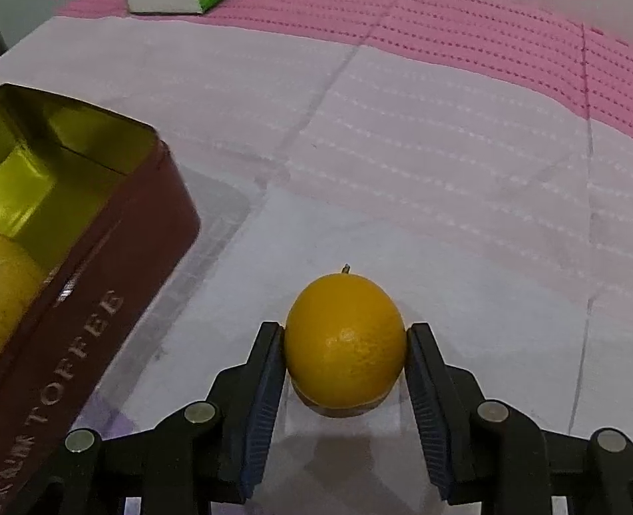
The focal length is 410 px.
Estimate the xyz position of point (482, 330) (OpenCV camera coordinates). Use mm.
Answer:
(60, 28, 140)

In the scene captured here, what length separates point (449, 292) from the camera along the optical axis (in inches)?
5.89

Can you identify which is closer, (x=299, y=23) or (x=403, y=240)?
(x=403, y=240)

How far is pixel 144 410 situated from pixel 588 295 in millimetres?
179

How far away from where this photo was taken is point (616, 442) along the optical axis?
0.059 metres

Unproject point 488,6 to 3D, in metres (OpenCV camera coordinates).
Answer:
(0.141, -0.208, 0.273)

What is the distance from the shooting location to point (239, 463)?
0.069 meters

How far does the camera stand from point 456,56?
23.4 centimetres

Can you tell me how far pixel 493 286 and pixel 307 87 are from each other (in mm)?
151

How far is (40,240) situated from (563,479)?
0.227 metres

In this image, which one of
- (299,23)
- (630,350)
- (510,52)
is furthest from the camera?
(299,23)

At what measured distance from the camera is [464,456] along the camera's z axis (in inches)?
2.66

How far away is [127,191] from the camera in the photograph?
5.01 inches

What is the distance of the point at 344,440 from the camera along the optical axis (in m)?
0.125

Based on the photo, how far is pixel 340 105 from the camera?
212 millimetres

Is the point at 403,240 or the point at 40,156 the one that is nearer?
the point at 403,240

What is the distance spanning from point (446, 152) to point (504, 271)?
69 mm

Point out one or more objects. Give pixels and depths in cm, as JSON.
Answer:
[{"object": "cloth", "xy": [480, 178], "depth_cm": 17.8}]
